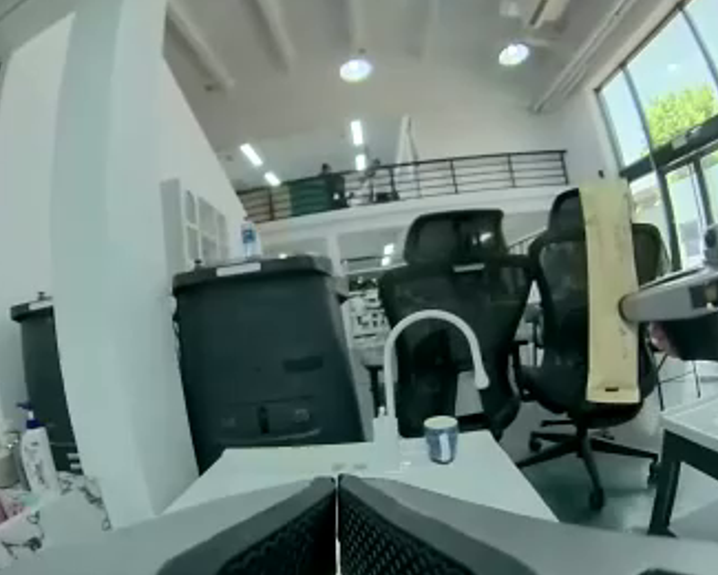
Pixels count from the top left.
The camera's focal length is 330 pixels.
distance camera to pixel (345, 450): 0.788 m
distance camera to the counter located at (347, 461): 0.736 m
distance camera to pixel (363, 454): 0.762 m
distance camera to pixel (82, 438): 0.630 m
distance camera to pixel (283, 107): 6.020 m
